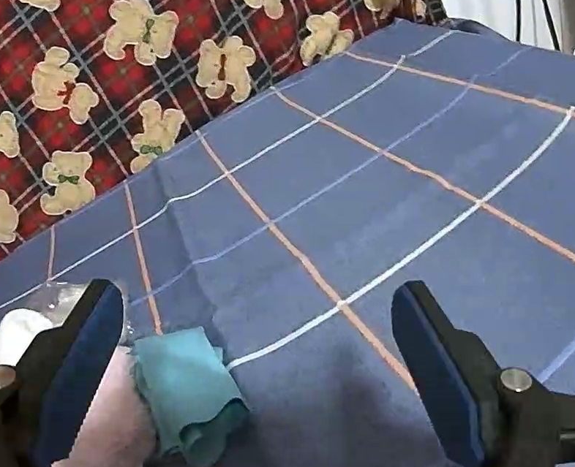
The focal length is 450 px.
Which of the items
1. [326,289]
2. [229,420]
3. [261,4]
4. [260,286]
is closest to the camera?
[229,420]

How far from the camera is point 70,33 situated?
35.3 cm

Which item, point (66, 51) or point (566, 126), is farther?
point (66, 51)

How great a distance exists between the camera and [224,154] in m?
0.387

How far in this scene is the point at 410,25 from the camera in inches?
17.31

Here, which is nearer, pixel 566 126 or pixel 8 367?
pixel 8 367

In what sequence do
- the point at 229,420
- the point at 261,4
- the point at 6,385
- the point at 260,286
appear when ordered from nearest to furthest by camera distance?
the point at 6,385, the point at 229,420, the point at 260,286, the point at 261,4

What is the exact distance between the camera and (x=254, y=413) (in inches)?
7.19

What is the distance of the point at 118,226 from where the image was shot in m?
0.365

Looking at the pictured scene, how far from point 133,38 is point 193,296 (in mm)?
268

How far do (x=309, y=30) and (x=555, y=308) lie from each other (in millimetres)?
391

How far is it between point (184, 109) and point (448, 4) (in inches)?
14.62

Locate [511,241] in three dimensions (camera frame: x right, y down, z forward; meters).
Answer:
(0.106, 0.007, 0.195)

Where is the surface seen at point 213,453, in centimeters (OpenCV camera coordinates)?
(-2.8, 9.2, 16.8)

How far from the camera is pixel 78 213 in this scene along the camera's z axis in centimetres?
41.7

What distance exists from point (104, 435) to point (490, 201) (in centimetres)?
21.3

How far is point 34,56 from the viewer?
1.142 feet

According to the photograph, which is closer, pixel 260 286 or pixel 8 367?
pixel 8 367

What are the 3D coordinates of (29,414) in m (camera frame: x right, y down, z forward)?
(-0.045, 0.034, 0.066)

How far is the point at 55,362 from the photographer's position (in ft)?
0.258

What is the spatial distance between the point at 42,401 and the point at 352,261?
180 millimetres

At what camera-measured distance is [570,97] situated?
0.799ft

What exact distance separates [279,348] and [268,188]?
14.1 centimetres
